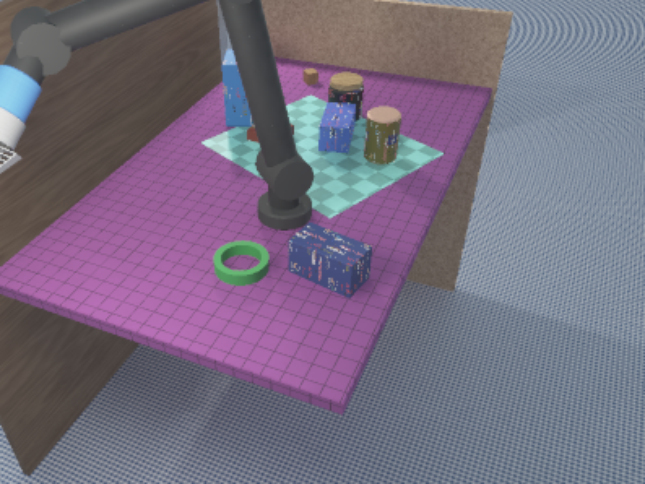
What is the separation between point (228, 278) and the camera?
3.782 ft

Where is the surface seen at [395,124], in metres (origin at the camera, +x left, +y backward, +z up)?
(-0.155, -1.442, 0.254)

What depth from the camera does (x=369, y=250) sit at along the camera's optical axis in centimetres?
113.7

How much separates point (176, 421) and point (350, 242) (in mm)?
935

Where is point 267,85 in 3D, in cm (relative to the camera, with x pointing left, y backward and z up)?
(9.5, -111.1, 26.6)

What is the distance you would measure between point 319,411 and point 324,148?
0.761m

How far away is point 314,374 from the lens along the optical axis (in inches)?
39.35

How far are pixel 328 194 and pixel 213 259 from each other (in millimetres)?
334

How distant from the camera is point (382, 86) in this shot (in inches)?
71.95

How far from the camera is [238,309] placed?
110.9 centimetres

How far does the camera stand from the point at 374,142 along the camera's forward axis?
146.5 cm

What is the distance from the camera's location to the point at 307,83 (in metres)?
1.832

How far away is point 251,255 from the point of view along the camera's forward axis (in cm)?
122.6

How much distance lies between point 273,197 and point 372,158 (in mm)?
313

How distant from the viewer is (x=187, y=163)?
1.494 meters

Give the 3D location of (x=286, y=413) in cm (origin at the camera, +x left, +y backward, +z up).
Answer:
(10.2, -182.7, -48.7)
